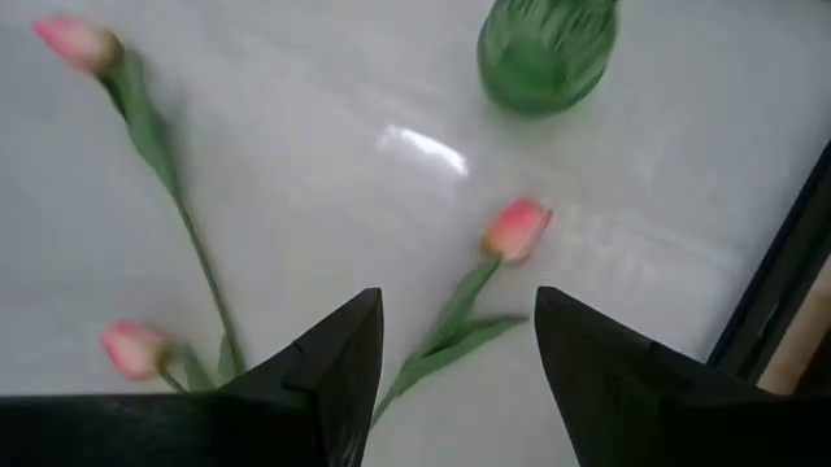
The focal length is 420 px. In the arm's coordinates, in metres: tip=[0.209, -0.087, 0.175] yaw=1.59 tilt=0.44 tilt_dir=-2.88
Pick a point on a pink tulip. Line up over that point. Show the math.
Pink tulip: at (512, 235)
Where the gripper would land: (465, 280)
Error right in the picture ≈ 0.029 m
Error up in the picture ≈ 0.029 m
Picture right, in the arm's axes = (cos(yaw), sin(yaw)) = (cos(1.59), sin(1.59)) = (-0.019, 1.000)
Picture up, in the arm's axes = (-sin(yaw), cos(yaw)) = (-1.000, -0.019)
Move = error right × picture right + error up × picture up = 0.029 × (-0.019, 1.000) + 0.029 × (-1.000, -0.019) = (-0.030, 0.028) m
Target = tip + move = (0.209, -0.087) + (-0.030, 0.028) = (0.179, -0.059) m
Length of the move = √((-0.030)² + 0.028²) = 0.041 m
Lined up before the move (within 0.02 m)? 0.041 ≥ 0.02, so no
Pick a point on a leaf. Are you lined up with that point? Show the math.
Leaf: at (457, 306)
Where the gripper would land: (465, 280)
Error right in the picture ≈ -0.005 m
Error up in the picture ≈ -0.017 m
Picture right, in the arm's axes = (cos(yaw), sin(yaw)) = (cos(1.59), sin(1.59)) = (-0.019, 1.000)
Picture up, in the arm's axes = (-sin(yaw), cos(yaw)) = (-1.000, -0.019)
Move = error right × picture right + error up × picture up = -0.005 × (-0.019, 1.000) + (-0.017) × (-1.000, -0.019) = (0.017, -0.005) m
Target = tip + move = (0.209, -0.087) + (0.017, -0.005) = (0.226, -0.092) m
Length of the move = √(0.017² + (-0.005)²) = 0.018 m
Lined up (within 0.02 m)? 0.018 < 0.02, so yes
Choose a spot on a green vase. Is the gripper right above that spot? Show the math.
Green vase: at (547, 38)
Where the gripper would land: (465, 280)
Error right in the picture ≈ 0.040 m
Error up in the picture ≈ 0.118 m
Picture right, in the arm's axes = (cos(yaw), sin(yaw)) = (cos(1.59), sin(1.59)) = (-0.019, 1.000)
Picture up, in the arm's axes = (-sin(yaw), cos(yaw)) = (-1.000, -0.019)
Move = error right × picture right + error up × picture up = 0.040 × (-0.019, 1.000) + 0.118 × (-1.000, -0.019) = (-0.119, 0.038) m
Target = tip + move = (0.209, -0.087) + (-0.119, 0.038) = (0.090, -0.049) m
Length of the move = √((-0.119)² + 0.038²) = 0.125 m
Lined up (within 0.02 m)? 0.125 ≥ 0.02, so no
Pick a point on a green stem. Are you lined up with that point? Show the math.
Green stem: at (183, 209)
Where the gripper would land: (465, 280)
Error right in the picture ≈ -0.208 m
Error up in the picture ≈ 0.052 m
Picture right, in the arm's axes = (cos(yaw), sin(yaw)) = (cos(1.59), sin(1.59)) = (-0.019, 1.000)
Picture up, in the arm's axes = (-sin(yaw), cos(yaw)) = (-1.000, -0.019)
Move = error right × picture right + error up × picture up = -0.208 × (-0.019, 1.000) + 0.052 × (-1.000, -0.019) = (-0.048, -0.209) m
Target = tip + move = (0.209, -0.087) + (-0.048, -0.209) = (0.161, -0.296) m
Length of the move = √((-0.048)² + (-0.209)²) = 0.214 m
Lined up (within 0.02 m)? 0.214 ≥ 0.02, so no
